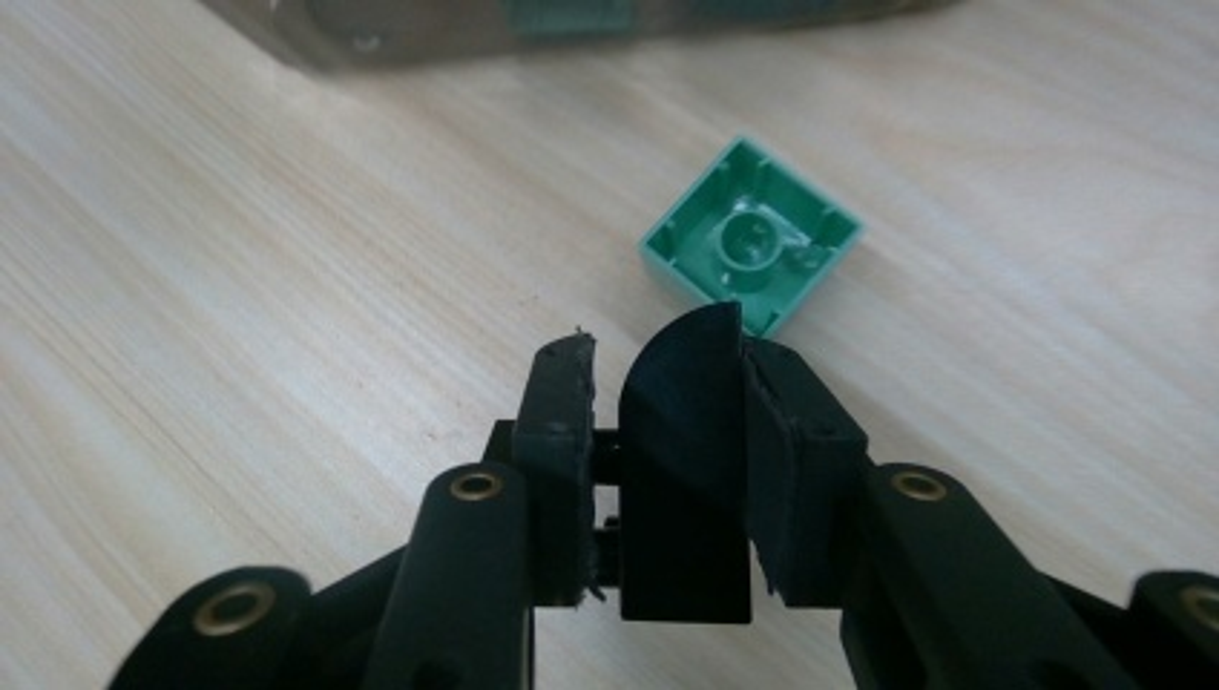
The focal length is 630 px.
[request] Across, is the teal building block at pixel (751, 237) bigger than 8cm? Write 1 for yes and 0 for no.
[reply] 0
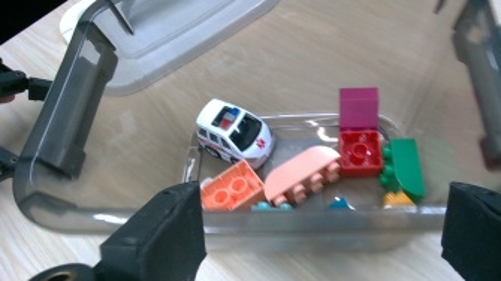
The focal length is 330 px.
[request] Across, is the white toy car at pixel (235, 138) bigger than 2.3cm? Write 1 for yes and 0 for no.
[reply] 1
